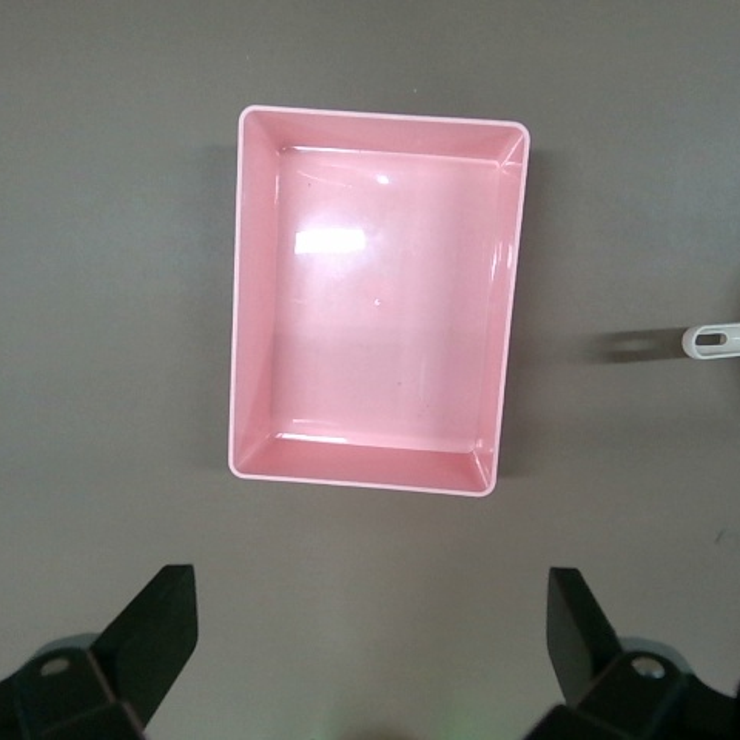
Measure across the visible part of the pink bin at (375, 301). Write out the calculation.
Actual span ≈ 32.3 cm
Edges: (356, 485), (386, 115)
Span in pixels = √((386 − 356)² + (485 − 115)²) = 371 px
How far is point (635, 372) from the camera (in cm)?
62.0
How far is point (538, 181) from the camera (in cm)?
59.2
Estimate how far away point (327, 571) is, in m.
0.654
